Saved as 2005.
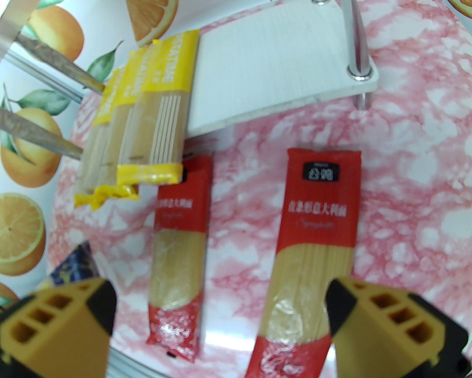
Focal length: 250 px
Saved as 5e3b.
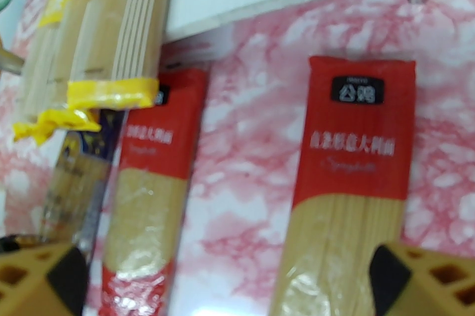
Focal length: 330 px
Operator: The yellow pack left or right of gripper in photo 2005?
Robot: left
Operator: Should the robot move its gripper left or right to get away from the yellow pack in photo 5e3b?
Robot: right
